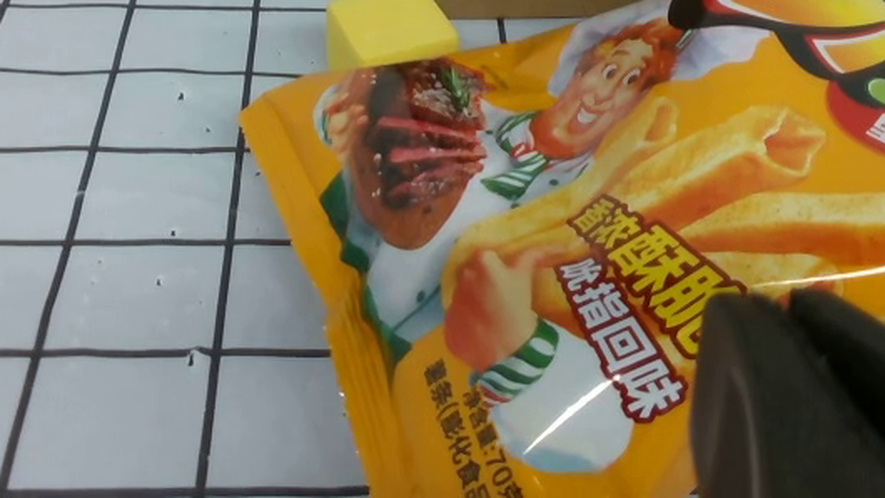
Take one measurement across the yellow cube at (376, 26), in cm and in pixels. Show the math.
Physical span: about 4.2 cm
Endpoints: (327, 34), (444, 16)
Span in pixels = sqrt((444 - 327)^2 + (34 - 16)^2) = 118 px
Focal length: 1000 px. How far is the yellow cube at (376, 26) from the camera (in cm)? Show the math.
Distance from the camera = focal length * physical span / span in pixels = 1000 * 4.2 / 118 = 35.6 cm
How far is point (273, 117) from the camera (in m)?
0.318
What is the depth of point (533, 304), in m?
0.218
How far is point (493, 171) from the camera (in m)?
0.255
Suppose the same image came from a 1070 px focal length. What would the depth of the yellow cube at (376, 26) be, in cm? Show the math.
Distance from the camera = focal length * physical span / span in pixels = 1070 * 4.2 / 118 = 38.1 cm
